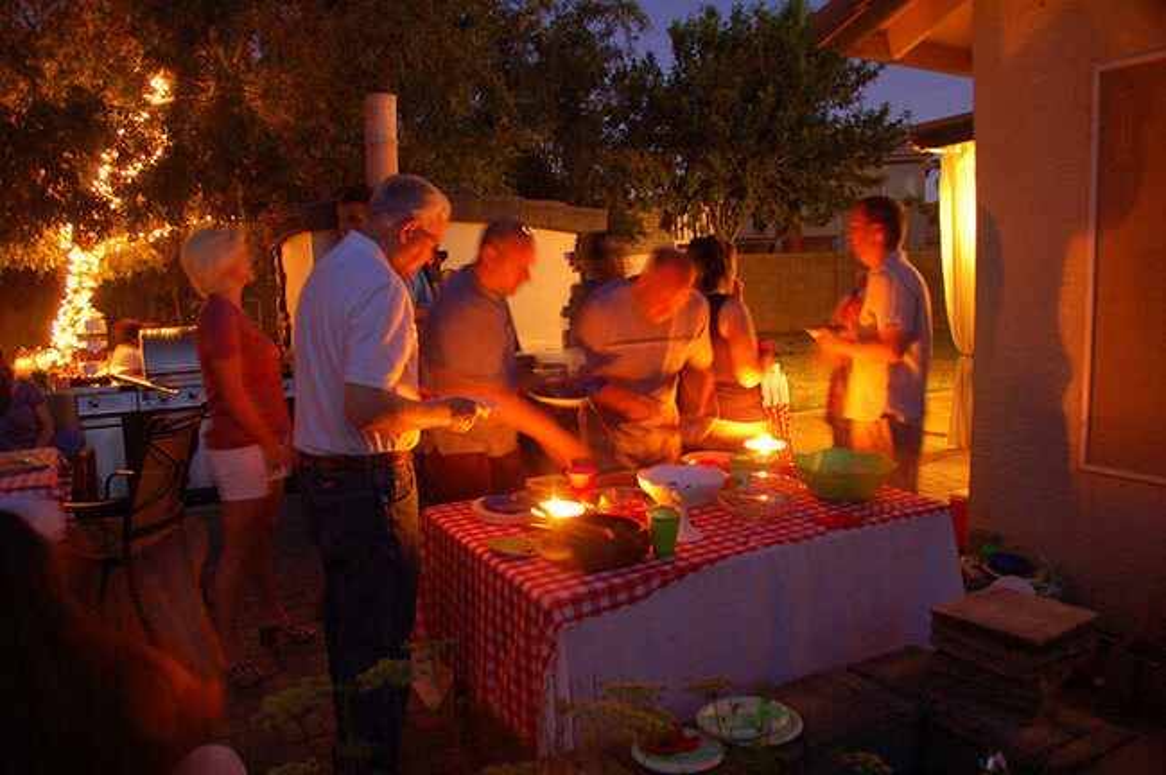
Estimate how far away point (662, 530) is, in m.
2.512
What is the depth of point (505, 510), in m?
2.918
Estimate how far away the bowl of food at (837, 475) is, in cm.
302.5
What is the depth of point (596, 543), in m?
2.410
